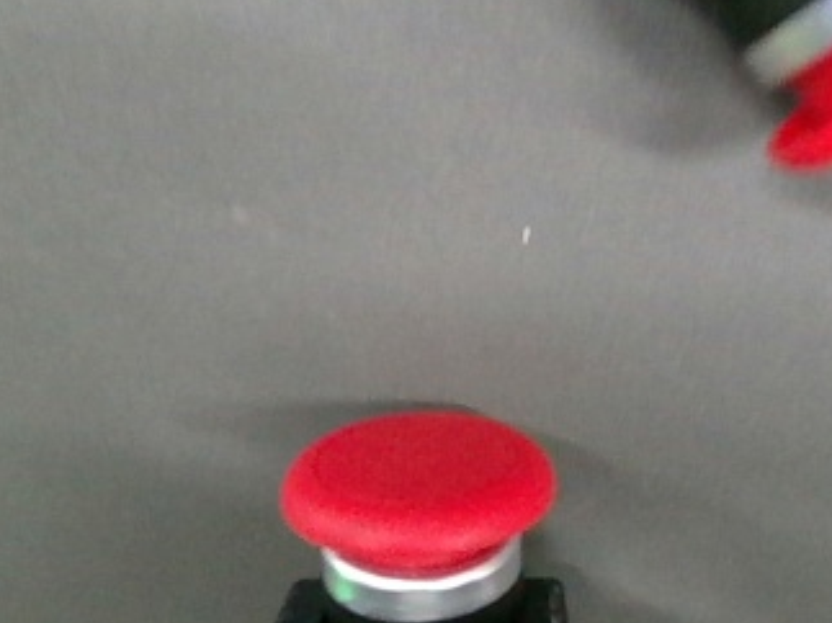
The true width of the red-capped button near (408, 492) is 0.038 metres.
